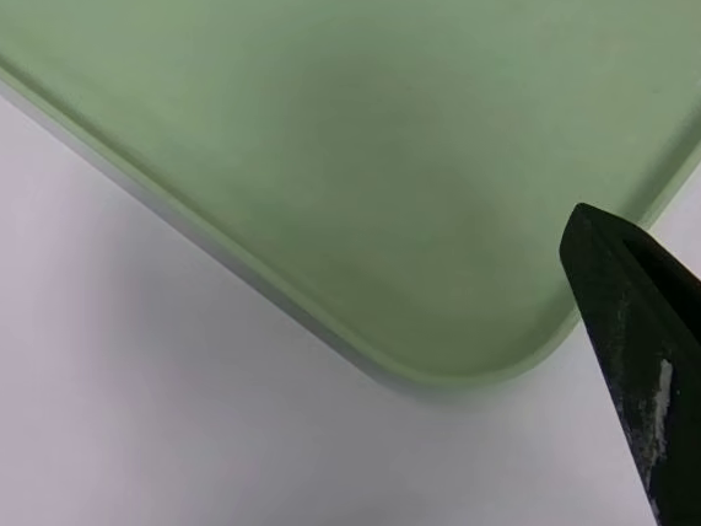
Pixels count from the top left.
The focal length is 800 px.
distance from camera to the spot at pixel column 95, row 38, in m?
approximately 0.251m
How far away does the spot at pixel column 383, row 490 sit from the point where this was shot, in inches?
approximately 8.6in
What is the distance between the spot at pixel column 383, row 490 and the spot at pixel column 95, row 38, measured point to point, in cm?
approximately 16.6cm
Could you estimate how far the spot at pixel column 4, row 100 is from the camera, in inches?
approximately 9.8in
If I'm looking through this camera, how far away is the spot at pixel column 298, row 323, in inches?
approximately 9.1in
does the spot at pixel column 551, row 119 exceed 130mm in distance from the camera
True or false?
true
